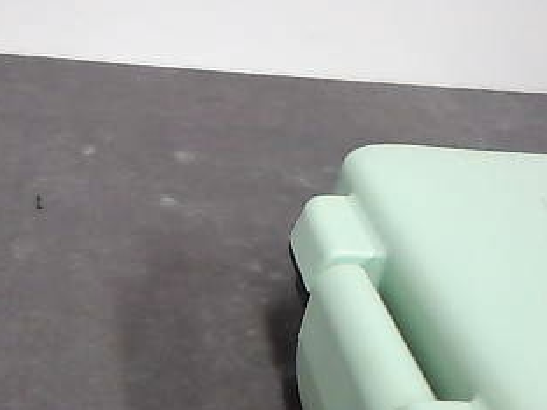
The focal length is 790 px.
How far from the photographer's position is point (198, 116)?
614mm

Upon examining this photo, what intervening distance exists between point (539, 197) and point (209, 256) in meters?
0.171

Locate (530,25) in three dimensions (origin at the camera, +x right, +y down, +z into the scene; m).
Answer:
(0.231, -0.162, 0.771)

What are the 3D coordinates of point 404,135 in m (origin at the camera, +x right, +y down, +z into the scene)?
(0.100, -0.053, 0.638)

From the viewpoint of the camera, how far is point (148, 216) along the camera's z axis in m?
0.456

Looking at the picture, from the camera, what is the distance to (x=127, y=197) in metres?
0.473

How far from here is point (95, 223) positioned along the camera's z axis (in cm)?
43.7

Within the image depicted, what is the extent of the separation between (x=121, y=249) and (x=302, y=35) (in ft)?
1.241

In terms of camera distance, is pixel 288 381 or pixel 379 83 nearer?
pixel 288 381

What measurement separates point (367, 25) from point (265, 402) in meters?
0.490

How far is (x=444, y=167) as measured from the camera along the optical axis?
1.136 ft

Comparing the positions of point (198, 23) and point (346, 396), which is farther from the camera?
point (198, 23)

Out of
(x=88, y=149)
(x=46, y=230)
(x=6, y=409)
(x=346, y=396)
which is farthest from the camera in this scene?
(x=88, y=149)

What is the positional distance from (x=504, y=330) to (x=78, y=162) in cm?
33.6

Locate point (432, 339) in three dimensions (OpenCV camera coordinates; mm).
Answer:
(48, 41, 246)

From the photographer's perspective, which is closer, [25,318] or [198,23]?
[25,318]

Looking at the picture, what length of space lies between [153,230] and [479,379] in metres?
0.255

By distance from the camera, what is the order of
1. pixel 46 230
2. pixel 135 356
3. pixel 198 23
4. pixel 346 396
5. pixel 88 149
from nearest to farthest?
1. pixel 346 396
2. pixel 135 356
3. pixel 46 230
4. pixel 88 149
5. pixel 198 23

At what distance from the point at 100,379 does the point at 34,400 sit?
0.096 feet

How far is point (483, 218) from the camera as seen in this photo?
306mm

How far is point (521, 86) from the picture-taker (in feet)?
2.615

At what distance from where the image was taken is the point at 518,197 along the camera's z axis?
328mm

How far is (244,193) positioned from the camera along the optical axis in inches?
19.81
